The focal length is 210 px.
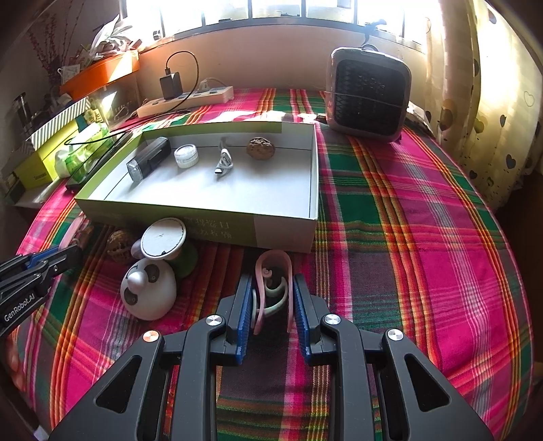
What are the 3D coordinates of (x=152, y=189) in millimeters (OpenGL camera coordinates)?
(-129, 42, -201)

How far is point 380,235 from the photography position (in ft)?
0.508

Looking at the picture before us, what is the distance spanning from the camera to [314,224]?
0.120 meters

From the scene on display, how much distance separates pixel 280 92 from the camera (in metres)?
0.443

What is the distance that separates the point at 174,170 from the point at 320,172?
0.542ft

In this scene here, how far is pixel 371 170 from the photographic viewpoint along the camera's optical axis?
21.1cm

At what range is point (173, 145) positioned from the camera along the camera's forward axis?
0.822 ft

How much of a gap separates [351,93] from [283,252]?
0.772 ft

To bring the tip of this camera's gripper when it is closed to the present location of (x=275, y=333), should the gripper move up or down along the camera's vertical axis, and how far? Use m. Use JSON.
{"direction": "down", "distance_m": 0.026}

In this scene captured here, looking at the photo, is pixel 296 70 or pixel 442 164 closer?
pixel 442 164

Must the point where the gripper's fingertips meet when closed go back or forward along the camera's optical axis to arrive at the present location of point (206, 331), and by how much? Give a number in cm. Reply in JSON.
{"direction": "back", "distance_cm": 6.1}

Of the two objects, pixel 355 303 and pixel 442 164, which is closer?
pixel 355 303

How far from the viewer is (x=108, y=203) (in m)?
0.140

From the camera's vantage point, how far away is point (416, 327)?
0.341 feet

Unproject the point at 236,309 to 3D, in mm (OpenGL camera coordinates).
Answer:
(-14, -34, -82)

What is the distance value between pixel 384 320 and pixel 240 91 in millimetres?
563

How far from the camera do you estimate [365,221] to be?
164mm

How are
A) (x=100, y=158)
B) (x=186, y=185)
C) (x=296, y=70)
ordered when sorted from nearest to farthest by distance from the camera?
(x=186, y=185) < (x=100, y=158) < (x=296, y=70)

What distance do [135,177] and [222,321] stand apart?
0.699 feet

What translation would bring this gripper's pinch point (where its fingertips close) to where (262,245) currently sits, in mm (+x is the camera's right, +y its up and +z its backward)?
(-6, 25, -14)

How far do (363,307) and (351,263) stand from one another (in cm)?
3.4

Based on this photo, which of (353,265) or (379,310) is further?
(353,265)

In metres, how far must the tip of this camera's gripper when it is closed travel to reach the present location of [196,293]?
0.051

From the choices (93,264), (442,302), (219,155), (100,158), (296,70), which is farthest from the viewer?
(296,70)

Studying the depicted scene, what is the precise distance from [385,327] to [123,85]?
77.1cm

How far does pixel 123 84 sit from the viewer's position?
39.9cm

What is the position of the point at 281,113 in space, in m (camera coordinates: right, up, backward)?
(0.021, 0.199, -0.324)
